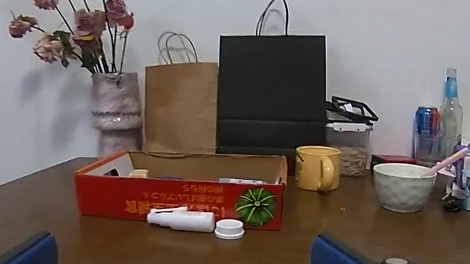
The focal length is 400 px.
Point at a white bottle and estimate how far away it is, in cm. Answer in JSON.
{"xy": [182, 219], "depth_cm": 57.4}
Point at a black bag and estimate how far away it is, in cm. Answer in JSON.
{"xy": [272, 93], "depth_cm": 91.0}
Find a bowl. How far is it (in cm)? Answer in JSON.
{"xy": [402, 187], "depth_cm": 59.8}
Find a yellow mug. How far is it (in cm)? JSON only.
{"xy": [316, 168], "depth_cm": 77.0}
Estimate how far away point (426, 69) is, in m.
0.89
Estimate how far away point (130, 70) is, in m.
1.12
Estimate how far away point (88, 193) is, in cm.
63.2
